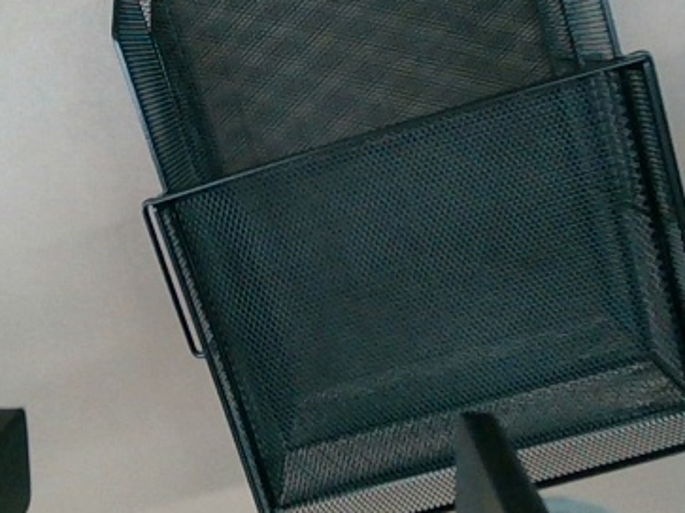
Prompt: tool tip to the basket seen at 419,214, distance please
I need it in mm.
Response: 358

